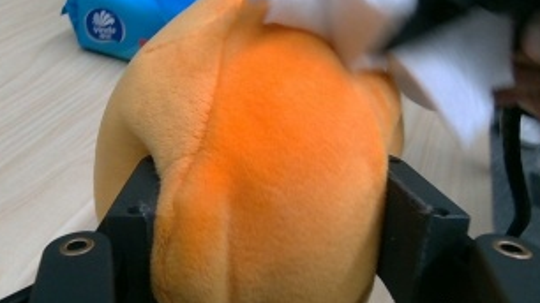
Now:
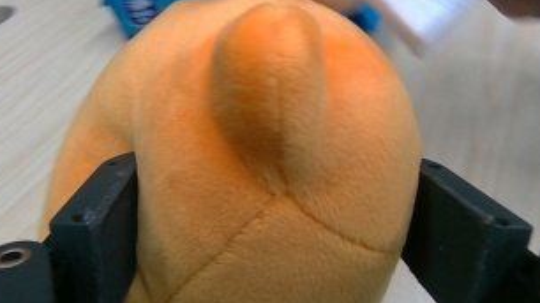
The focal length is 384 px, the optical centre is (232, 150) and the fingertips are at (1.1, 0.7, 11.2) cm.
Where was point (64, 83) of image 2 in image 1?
[11, 84]
